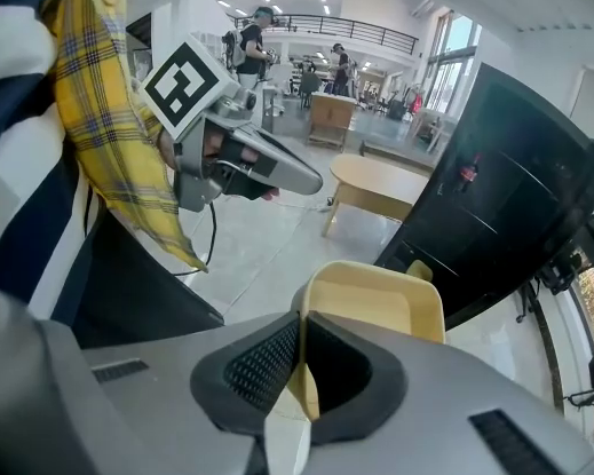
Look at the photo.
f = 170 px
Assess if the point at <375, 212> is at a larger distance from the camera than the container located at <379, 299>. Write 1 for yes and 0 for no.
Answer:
1
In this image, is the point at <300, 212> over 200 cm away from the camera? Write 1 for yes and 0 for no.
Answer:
0
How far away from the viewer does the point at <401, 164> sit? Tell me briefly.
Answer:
The estimated depth of the point at <401, 164> from the camera is 197.3 cm.
